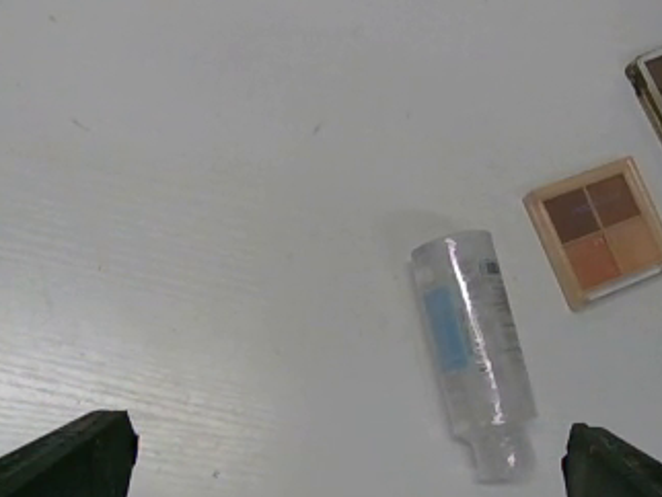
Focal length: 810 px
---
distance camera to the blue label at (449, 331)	379 millimeters
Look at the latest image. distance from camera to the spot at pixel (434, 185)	428 millimeters
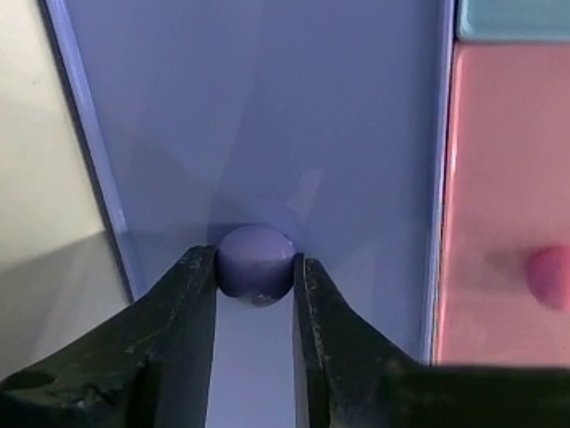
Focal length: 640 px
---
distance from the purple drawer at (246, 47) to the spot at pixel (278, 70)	8 millimeters
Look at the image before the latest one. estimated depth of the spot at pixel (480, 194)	431 millimeters
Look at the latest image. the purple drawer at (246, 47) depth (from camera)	121 millimeters
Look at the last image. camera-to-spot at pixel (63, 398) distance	64 millimeters
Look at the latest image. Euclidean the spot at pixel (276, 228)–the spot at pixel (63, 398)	86 millimeters
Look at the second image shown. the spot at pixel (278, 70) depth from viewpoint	123 millimeters
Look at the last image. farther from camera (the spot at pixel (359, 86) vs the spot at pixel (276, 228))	the spot at pixel (276, 228)
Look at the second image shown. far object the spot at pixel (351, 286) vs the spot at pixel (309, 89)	the spot at pixel (351, 286)
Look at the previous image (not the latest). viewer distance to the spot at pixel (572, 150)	447 millimeters
